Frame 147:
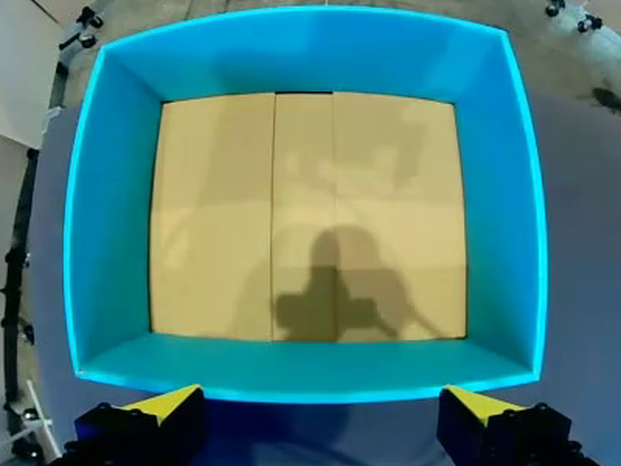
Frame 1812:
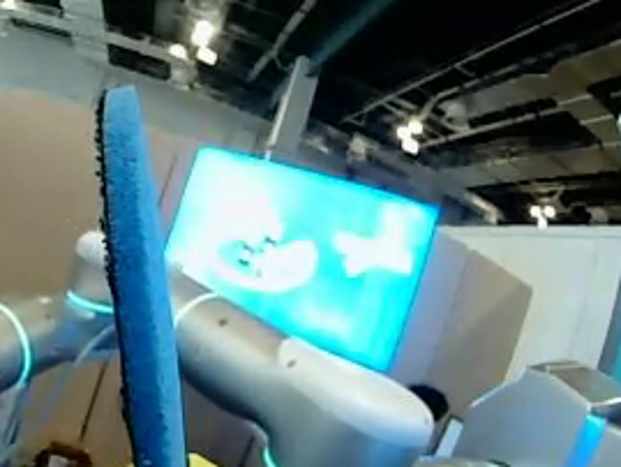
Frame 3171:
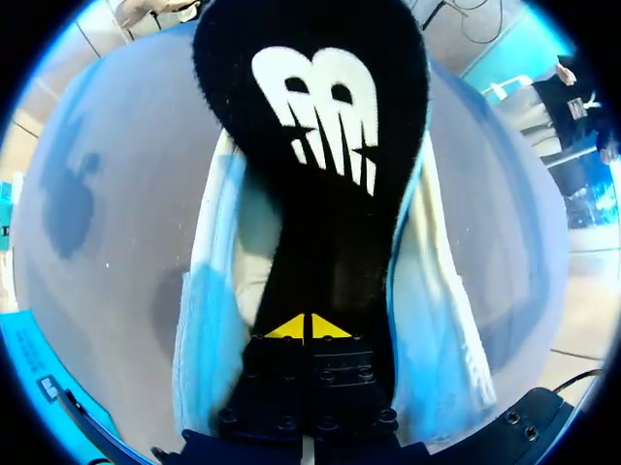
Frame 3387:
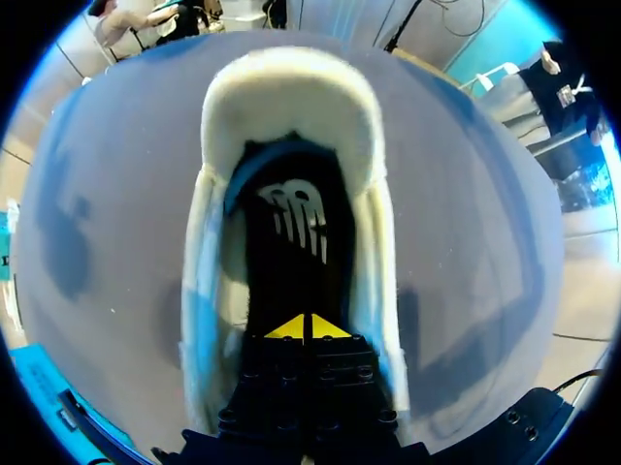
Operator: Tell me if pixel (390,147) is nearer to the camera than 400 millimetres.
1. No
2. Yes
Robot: 2.
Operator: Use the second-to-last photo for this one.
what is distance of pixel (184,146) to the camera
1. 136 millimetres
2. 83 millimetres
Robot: 1.
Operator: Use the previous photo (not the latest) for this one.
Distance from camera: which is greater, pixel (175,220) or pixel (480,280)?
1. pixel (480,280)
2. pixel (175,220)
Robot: 1.
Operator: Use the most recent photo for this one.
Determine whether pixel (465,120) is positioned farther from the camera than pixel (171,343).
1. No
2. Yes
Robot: 2.
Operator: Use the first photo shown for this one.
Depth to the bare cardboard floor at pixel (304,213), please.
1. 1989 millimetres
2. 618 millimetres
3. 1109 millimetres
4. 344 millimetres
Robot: 4.
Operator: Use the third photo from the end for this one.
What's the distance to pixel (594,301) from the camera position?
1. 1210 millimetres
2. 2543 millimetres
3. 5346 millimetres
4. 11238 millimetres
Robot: 2.
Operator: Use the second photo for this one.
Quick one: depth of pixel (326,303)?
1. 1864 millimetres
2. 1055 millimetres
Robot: 1.
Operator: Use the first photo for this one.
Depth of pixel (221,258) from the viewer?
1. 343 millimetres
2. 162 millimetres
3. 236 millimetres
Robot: 1.
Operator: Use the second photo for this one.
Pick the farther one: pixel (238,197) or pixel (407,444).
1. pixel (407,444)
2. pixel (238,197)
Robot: 2.
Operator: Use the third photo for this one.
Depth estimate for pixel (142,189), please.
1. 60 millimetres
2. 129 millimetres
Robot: 2.
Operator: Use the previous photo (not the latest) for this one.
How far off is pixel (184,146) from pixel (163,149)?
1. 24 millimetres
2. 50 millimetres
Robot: 1.
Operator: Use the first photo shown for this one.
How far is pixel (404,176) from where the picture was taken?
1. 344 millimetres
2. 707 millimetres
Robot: 1.
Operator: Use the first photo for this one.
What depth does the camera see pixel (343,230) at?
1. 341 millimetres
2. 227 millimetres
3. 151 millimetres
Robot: 1.
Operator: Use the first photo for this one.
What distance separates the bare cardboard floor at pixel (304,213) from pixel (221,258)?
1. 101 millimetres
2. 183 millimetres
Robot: 1.
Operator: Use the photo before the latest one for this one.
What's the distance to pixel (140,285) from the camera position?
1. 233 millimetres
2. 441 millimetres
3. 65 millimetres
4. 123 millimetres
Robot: 4.
